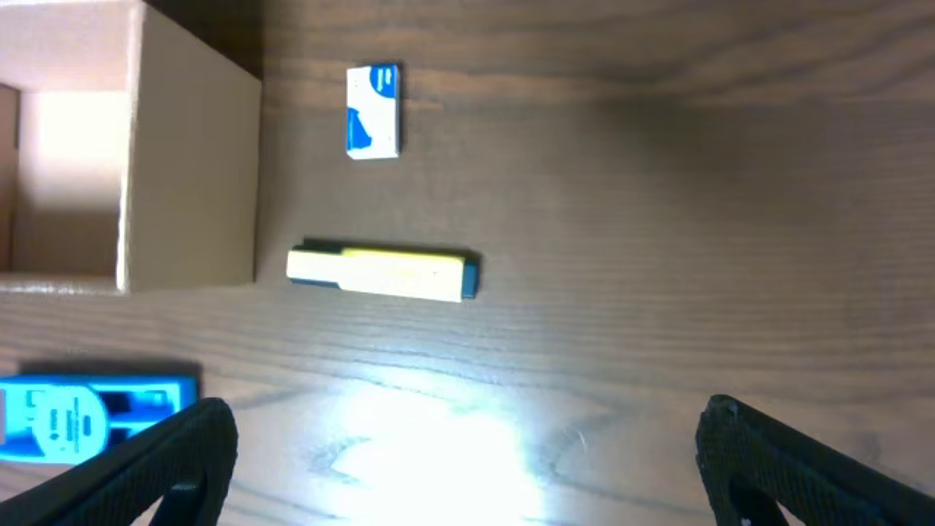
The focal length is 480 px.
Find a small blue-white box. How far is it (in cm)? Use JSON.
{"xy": [376, 111], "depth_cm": 28.1}
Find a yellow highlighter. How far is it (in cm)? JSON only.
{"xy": [383, 273], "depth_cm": 28.3}
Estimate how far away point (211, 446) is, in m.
0.088
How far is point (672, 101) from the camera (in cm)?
27.0
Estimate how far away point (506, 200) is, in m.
0.285
